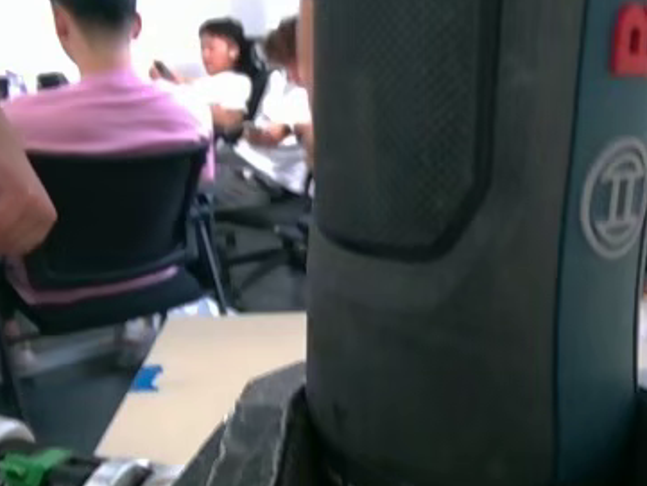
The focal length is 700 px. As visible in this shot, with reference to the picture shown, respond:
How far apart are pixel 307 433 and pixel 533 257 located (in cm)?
3.3

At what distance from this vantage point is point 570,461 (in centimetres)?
6.6

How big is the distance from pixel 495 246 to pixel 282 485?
0.030 metres

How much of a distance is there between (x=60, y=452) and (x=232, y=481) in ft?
0.754

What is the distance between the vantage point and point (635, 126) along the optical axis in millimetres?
61

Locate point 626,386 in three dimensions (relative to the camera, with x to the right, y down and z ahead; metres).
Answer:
(0.032, 0.015, 0.069)

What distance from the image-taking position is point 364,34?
0.211 ft

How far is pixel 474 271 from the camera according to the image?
62 mm

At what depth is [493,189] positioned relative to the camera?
6.0 centimetres

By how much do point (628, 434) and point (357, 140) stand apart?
43mm

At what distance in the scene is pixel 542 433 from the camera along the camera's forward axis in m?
0.064

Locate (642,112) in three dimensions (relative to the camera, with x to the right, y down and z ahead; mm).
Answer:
(29, -12, 61)

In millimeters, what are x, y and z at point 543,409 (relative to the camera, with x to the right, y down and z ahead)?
(21, 16, 64)

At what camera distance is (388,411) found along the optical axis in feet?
0.223

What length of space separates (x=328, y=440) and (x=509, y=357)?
0.024m

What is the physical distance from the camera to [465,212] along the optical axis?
6.1 centimetres

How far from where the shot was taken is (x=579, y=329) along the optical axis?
0.207 ft

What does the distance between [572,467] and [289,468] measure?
0.028 meters
